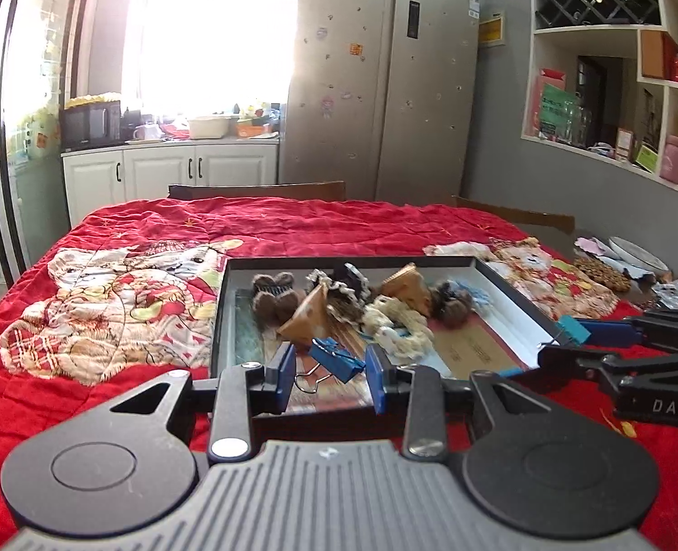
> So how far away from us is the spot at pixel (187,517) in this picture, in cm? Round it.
4 centimetres
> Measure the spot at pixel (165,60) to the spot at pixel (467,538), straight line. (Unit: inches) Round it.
100 inches
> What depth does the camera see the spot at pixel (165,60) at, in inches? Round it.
68 inches
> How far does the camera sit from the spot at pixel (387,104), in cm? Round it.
139 centimetres
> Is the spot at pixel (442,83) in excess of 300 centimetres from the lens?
no
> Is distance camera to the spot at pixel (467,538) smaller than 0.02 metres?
no
